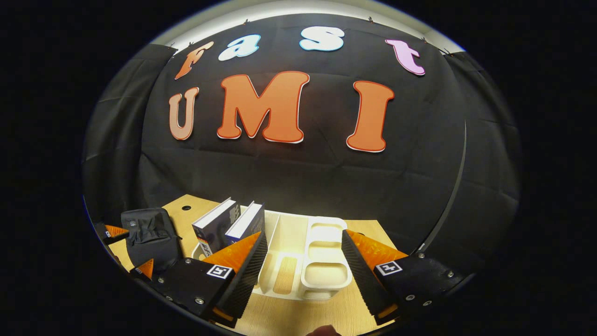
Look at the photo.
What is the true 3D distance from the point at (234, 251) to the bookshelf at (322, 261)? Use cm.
About 20.1 cm.
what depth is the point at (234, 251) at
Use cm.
Approximately 10.0 cm.
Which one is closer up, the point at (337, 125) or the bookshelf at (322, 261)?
It looks like the bookshelf at (322, 261) is nearer.
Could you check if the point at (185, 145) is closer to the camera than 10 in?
No
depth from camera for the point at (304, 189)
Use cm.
Its depth is about 59.5 cm.
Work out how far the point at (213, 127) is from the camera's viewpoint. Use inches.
Estimated at 20.9 in.
